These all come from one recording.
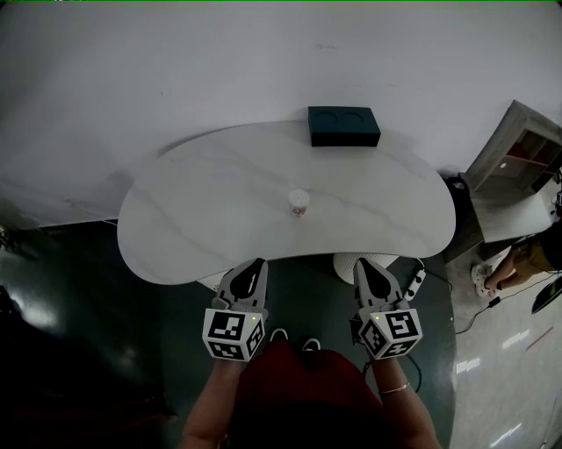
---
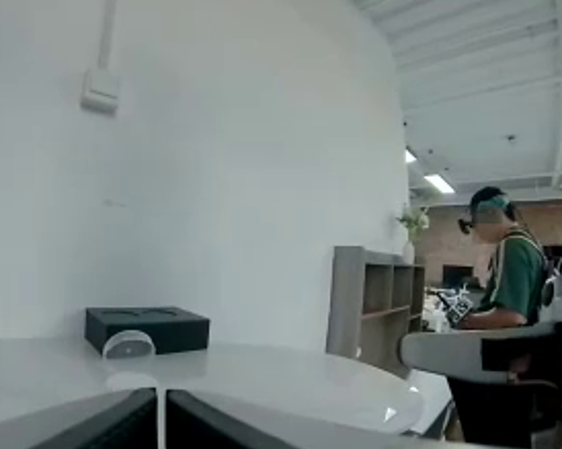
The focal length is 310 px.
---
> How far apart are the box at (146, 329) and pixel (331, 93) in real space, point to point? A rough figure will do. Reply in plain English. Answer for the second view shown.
It's about 1299mm.
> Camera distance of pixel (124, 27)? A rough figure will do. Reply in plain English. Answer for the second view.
665mm or so.
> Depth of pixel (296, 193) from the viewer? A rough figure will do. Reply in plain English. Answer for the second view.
Depth: 1151mm.
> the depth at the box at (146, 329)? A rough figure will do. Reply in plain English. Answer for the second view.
The box at (146, 329) sits about 526mm away.
